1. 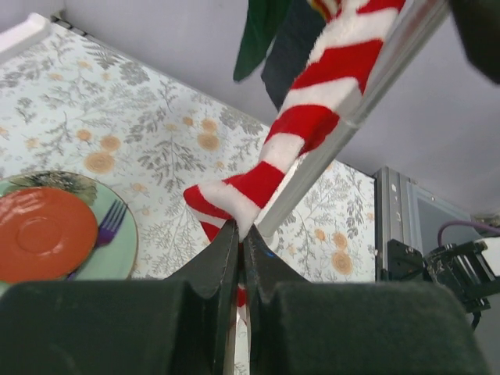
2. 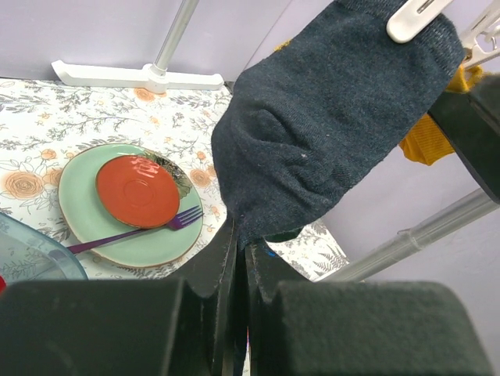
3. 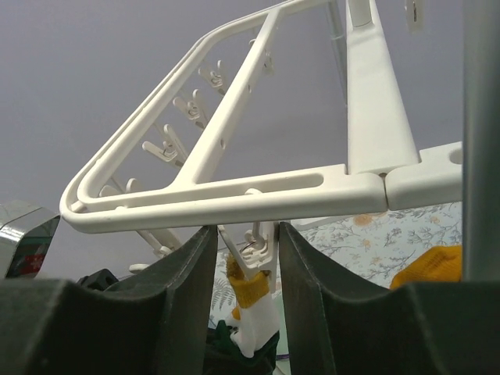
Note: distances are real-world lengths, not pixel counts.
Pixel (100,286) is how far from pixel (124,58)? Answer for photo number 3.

47.0 cm

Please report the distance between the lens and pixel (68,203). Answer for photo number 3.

17.1 cm

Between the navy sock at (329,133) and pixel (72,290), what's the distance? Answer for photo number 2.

11.9 cm

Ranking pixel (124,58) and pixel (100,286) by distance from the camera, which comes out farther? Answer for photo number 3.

pixel (124,58)

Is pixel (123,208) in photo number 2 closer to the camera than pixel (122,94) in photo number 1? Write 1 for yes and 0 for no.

1

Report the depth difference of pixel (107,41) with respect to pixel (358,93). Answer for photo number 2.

37.0 cm

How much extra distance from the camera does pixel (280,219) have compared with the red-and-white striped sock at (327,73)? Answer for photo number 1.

23.2 cm

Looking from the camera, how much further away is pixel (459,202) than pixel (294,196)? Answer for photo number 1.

36.1 cm

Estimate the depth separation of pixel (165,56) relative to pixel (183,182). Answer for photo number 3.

37.7 cm

